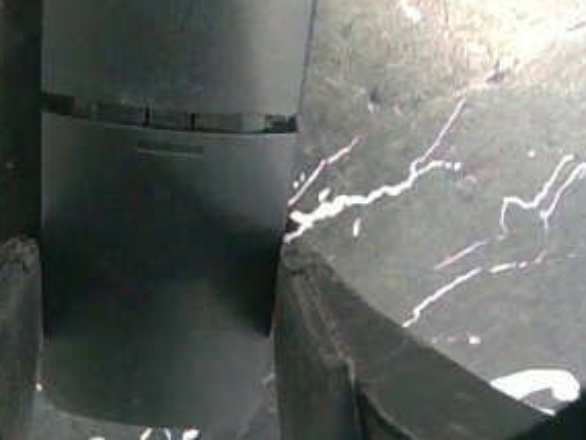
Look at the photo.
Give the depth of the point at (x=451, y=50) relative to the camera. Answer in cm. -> 14.0 cm
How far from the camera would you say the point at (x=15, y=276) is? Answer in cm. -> 12.2 cm
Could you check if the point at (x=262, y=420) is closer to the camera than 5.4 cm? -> No
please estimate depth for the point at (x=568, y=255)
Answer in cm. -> 16.1 cm
